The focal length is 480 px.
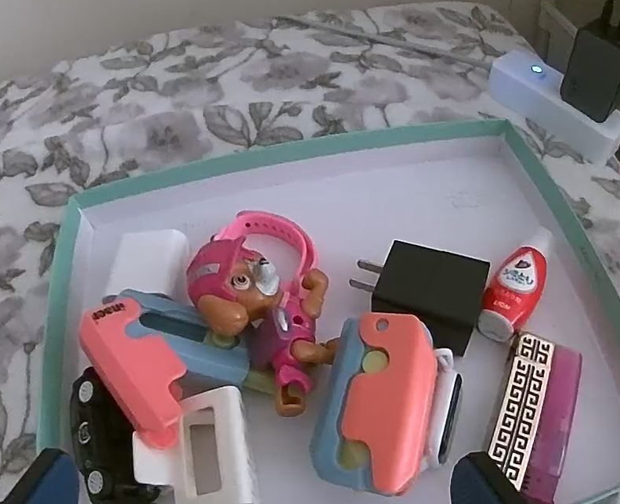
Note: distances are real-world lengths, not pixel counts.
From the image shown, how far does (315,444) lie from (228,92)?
0.304m

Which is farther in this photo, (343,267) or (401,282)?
(343,267)

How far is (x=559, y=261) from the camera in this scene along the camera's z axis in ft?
0.855

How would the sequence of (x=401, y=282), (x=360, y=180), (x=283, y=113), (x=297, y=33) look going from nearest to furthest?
1. (x=401, y=282)
2. (x=360, y=180)
3. (x=283, y=113)
4. (x=297, y=33)

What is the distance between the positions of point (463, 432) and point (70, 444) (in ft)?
0.634

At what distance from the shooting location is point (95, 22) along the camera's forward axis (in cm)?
47.7

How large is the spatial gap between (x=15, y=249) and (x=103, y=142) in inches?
4.25

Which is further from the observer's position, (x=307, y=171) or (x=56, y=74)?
(x=56, y=74)

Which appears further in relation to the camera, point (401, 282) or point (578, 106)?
point (578, 106)

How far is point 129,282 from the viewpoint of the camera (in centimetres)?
23.5

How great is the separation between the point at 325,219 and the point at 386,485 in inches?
6.57

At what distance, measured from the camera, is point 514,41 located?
430mm

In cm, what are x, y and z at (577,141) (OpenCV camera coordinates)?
(20.4, -9.0, 32.3)

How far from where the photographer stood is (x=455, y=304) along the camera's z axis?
0.704ft

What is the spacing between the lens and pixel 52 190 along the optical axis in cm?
33.0

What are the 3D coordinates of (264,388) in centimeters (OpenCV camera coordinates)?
(-1.9, 6.0, 20.6)

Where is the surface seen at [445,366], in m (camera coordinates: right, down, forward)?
(0.057, 0.046, 0.191)

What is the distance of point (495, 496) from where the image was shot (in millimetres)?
83

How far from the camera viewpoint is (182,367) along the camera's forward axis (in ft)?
0.636

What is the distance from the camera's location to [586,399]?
0.688ft

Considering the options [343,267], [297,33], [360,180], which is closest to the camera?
[343,267]

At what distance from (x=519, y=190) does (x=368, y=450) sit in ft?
0.687

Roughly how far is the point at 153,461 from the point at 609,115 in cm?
36.1
